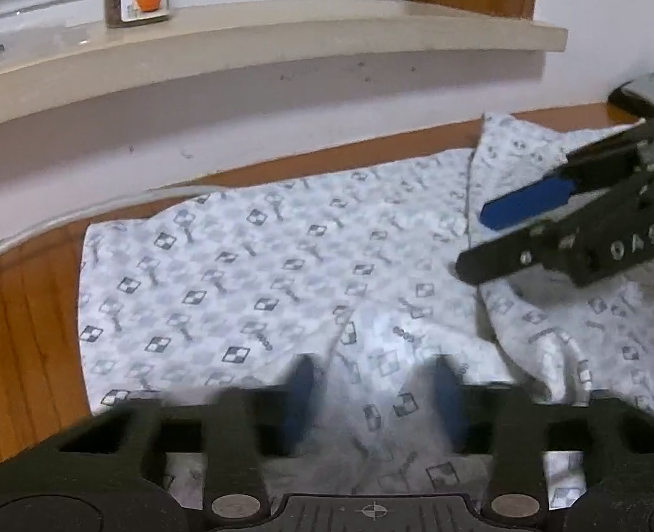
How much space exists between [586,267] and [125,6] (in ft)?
0.967

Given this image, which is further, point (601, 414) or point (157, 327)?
point (157, 327)

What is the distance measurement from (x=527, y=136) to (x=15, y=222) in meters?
0.399

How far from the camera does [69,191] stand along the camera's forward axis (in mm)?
277

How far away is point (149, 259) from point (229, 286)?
46mm

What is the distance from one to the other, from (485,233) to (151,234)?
18.7 centimetres

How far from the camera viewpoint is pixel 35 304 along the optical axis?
0.216 meters

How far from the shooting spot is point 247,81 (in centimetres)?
31.2

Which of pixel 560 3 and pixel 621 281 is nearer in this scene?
pixel 621 281

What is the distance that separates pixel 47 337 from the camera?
0.199 metres

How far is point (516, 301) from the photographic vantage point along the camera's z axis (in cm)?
21.1

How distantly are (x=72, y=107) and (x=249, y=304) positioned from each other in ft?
0.560

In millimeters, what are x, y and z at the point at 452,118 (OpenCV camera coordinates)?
(124, -147, 448)

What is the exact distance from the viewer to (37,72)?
0.195m

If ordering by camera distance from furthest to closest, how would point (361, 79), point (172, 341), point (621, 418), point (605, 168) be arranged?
point (361, 79), point (605, 168), point (172, 341), point (621, 418)

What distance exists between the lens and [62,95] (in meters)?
0.209

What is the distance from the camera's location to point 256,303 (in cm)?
22.0

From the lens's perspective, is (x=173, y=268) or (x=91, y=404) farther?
(x=173, y=268)

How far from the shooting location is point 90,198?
288mm

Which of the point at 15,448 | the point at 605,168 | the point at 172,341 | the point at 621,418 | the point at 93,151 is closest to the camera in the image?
the point at 621,418

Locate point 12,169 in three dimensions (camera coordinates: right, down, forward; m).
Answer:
(-0.199, -0.058, 0.246)

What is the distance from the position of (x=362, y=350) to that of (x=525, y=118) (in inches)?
16.95

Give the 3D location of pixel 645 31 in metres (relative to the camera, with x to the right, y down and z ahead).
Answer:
(0.528, -0.397, 0.596)
